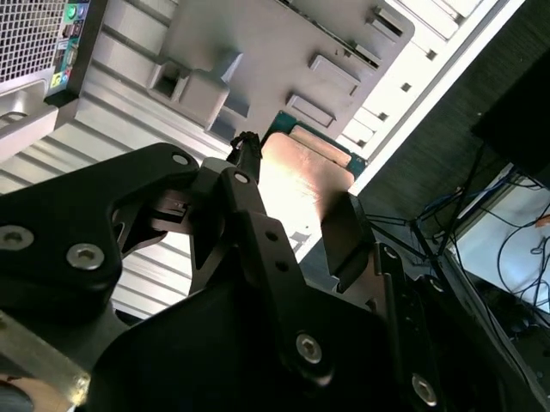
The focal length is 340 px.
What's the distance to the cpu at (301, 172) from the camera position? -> 14.9 cm
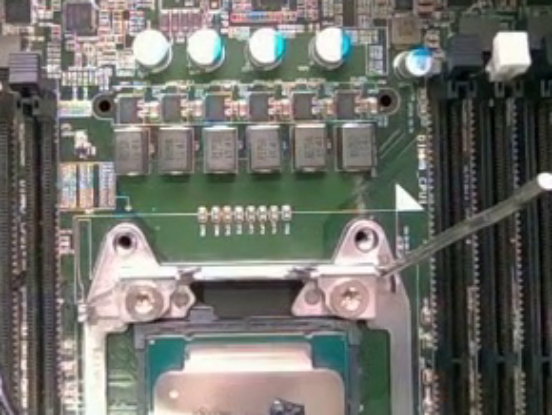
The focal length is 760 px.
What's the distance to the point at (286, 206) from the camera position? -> 17.9 cm
